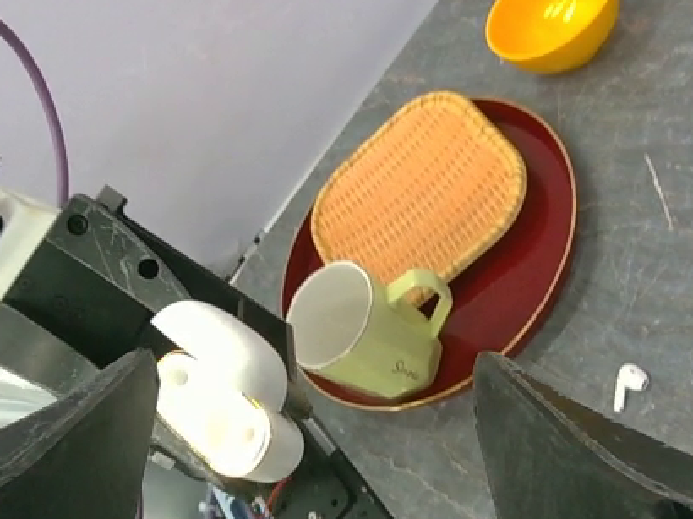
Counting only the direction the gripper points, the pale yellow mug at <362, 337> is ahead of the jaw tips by 18 centimetres.
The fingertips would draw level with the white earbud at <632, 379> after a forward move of 14 centimetres.
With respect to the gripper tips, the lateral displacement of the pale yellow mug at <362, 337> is 3 centimetres to the right.
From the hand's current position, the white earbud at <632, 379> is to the right.
